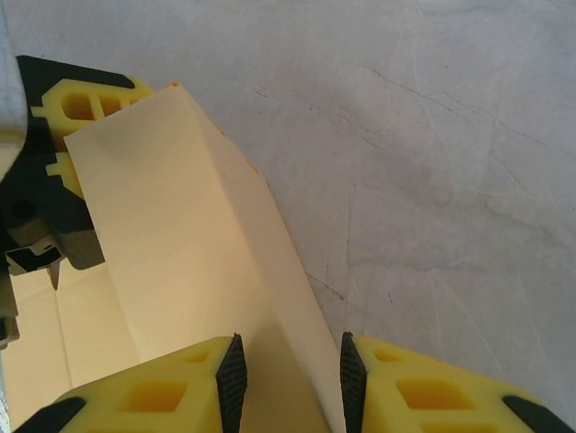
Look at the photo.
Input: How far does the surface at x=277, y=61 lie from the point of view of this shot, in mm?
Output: 233
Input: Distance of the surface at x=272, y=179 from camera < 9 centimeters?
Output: No.
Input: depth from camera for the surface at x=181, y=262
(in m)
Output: 0.107
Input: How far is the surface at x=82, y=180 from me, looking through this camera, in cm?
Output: 11.5
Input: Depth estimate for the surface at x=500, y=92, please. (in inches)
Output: 7.7
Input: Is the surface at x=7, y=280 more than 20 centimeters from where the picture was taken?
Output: No.
